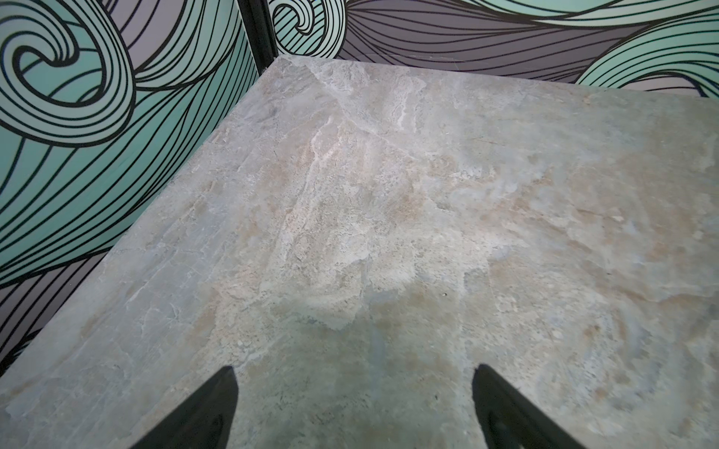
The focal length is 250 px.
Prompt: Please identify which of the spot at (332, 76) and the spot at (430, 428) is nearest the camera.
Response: The spot at (430, 428)

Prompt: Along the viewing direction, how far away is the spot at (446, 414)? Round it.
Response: Approximately 0.14 metres

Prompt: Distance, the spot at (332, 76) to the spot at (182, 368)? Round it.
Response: Approximately 0.34 metres

